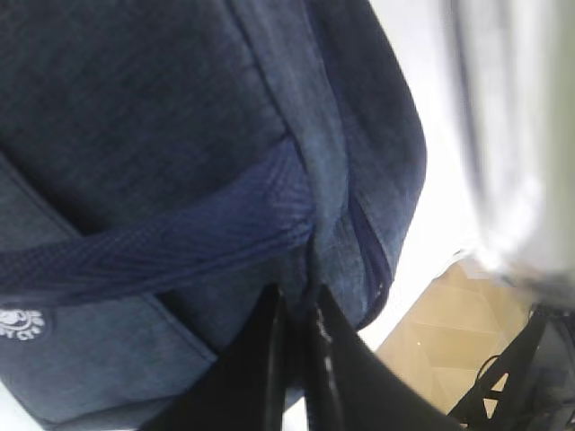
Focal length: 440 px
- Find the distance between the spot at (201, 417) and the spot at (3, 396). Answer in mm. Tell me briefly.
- It comes to 153mm.
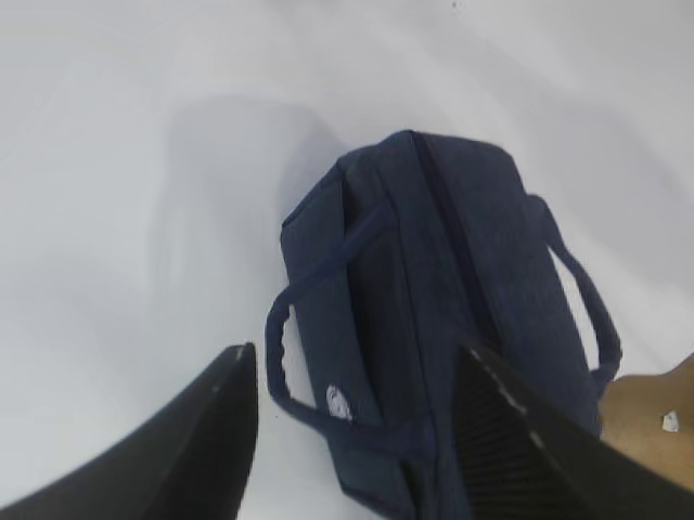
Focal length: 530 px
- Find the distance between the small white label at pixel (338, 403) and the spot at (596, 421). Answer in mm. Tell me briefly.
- It comes to 153mm.
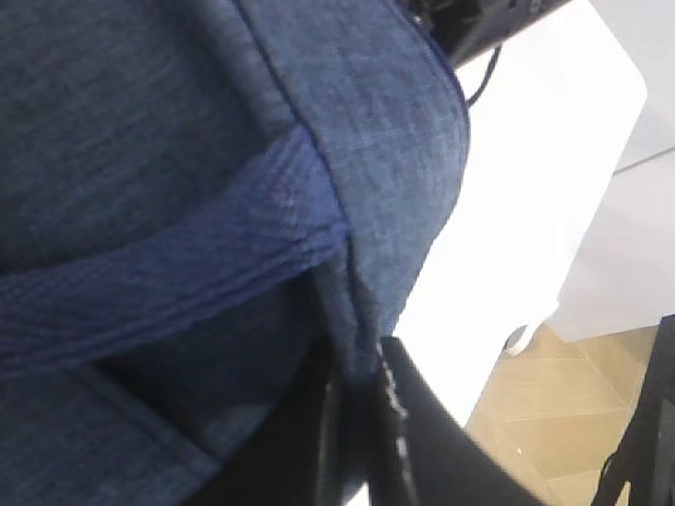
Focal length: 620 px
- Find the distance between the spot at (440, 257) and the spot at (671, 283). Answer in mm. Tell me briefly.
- It comes to 1081mm.
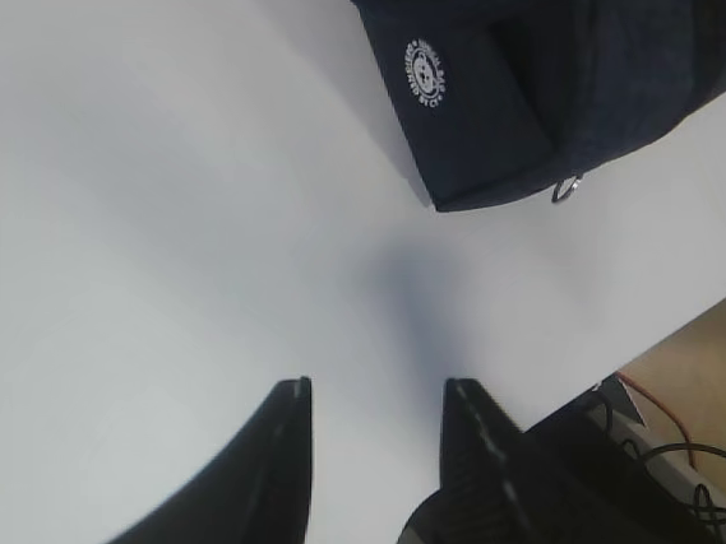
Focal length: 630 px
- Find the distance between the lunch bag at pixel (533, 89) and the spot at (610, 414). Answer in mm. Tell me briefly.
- It comes to 908mm.
